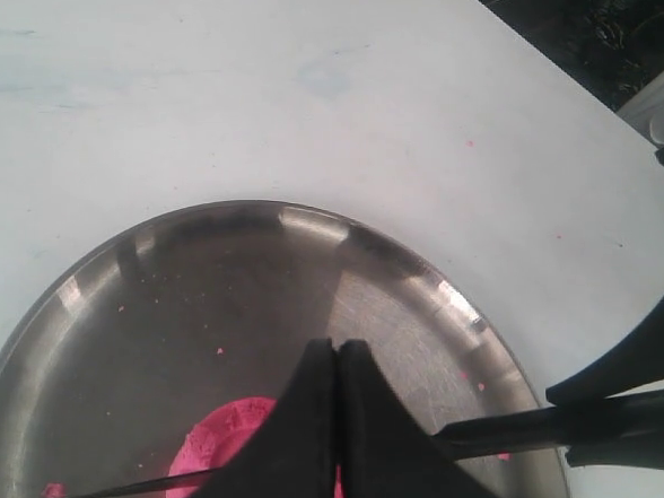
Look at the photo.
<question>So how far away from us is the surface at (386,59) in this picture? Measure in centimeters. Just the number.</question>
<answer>47.8</answer>
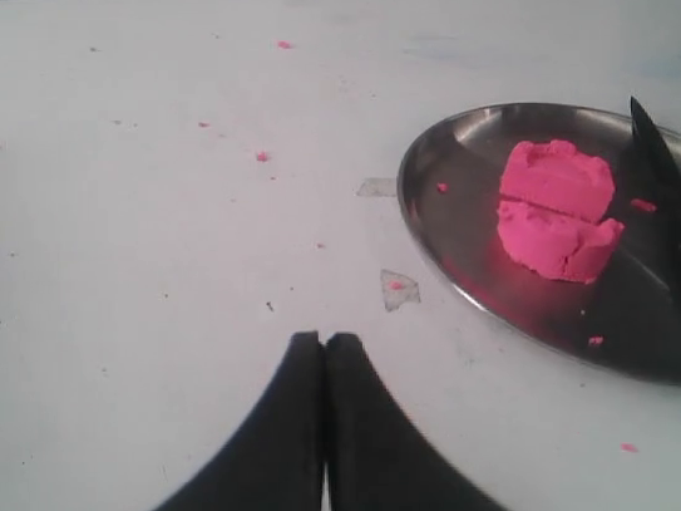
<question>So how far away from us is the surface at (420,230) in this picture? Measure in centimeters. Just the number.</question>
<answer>37.2</answer>
